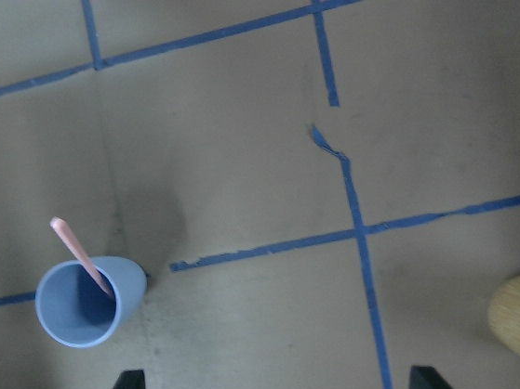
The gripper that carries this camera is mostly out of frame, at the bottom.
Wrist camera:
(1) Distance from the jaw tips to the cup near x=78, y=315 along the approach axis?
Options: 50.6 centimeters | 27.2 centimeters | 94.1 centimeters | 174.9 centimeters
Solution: 27.2 centimeters
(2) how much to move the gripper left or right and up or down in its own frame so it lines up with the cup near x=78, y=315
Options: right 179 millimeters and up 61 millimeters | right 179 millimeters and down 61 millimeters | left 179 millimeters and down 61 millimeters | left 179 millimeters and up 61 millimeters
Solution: left 179 millimeters and down 61 millimeters
